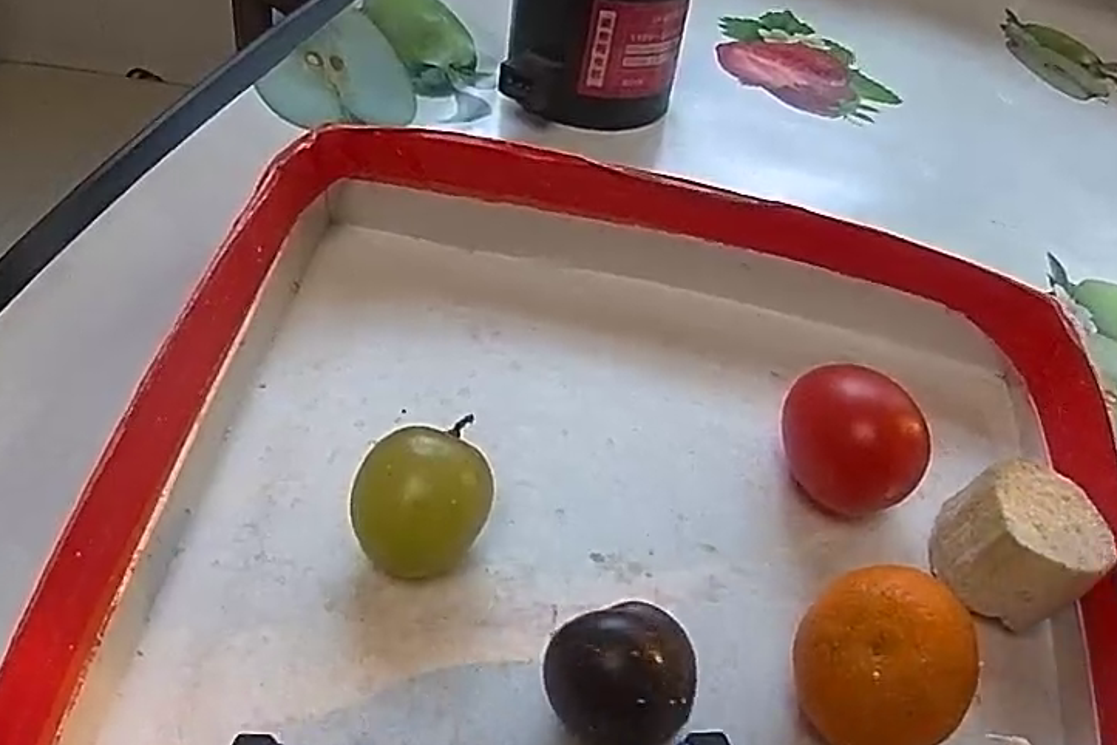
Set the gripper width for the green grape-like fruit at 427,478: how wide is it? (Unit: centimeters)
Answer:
Probably around 2.7 centimeters.
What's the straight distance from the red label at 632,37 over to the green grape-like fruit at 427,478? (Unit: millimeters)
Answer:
Looks like 177 millimeters.
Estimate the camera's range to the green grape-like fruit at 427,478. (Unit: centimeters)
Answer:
The green grape-like fruit at 427,478 sits about 17.3 centimeters away.
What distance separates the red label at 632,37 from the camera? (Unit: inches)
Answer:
The camera is 10.4 inches from the red label at 632,37.
